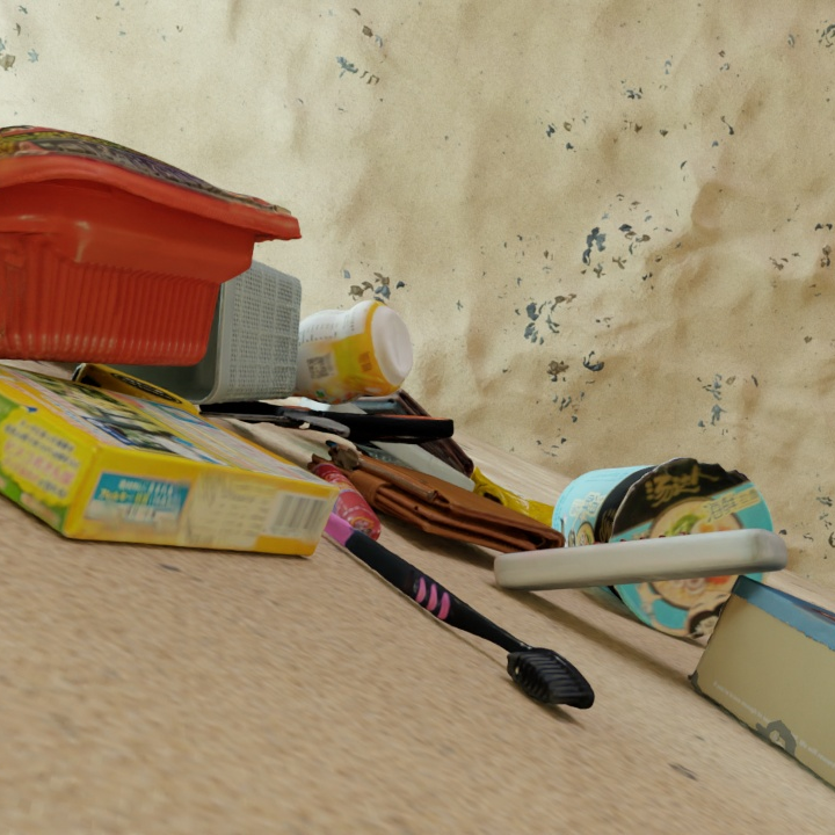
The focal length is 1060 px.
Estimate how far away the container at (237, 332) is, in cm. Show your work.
Edges: (150, 383), (293, 276)
True span: about 10.7 cm
Apparent span = sqrt((293 - 150)^2 + (383 - 276)^2) = 179 px
Distance from the camera = focal length * true span / apparent span = 1060 * 10.7 / 179 = 63.4 cm
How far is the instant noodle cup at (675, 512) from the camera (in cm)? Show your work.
Edges: (565, 487), (734, 586)
True span: about 12.8 cm
Apparent span = sqrt((734 - 565)^2 + (586 - 487)^2) = 196 px
Distance from the camera = focal length * true span / apparent span = 1060 * 12.8 / 196 = 69.2 cm
